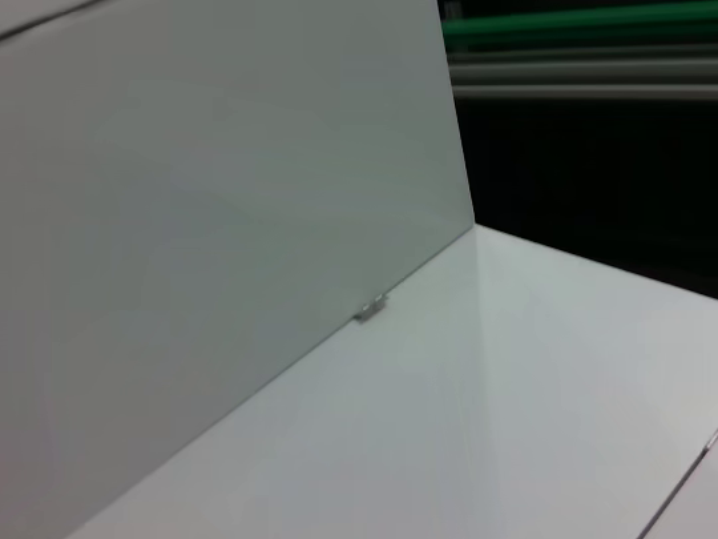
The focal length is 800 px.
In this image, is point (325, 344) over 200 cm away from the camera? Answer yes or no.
no

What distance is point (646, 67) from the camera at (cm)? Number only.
194.1

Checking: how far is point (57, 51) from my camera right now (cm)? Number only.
60.9

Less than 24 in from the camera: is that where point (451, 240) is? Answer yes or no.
no

